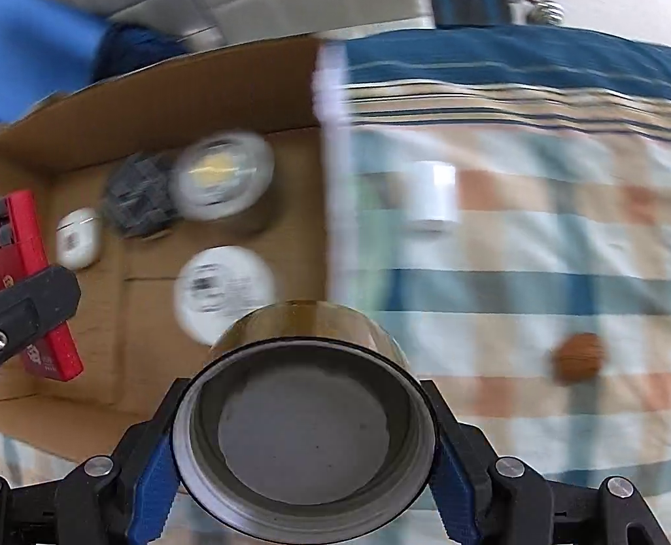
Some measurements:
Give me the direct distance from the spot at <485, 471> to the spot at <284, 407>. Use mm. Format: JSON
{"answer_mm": 50}

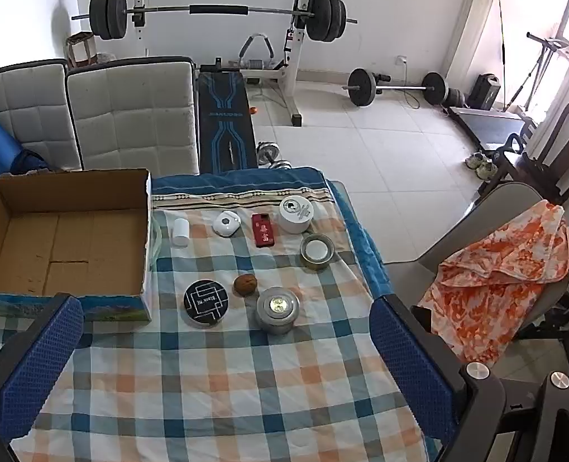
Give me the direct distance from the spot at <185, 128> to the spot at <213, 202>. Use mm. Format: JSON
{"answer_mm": 448}

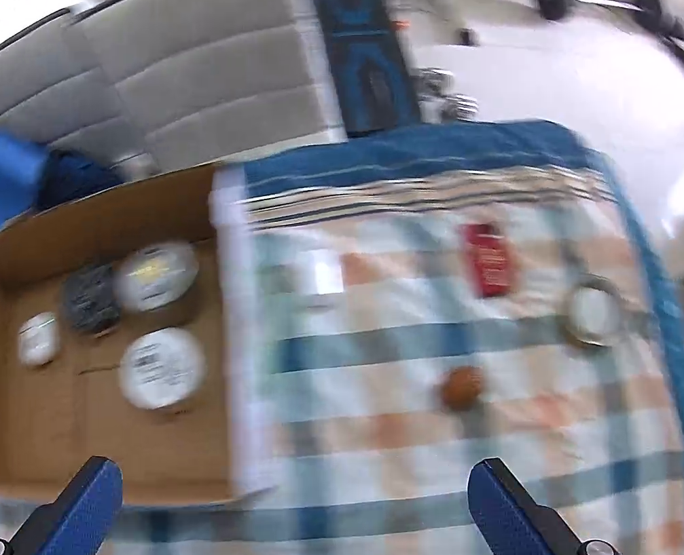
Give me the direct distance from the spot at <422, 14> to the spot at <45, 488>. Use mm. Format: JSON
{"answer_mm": 2138}

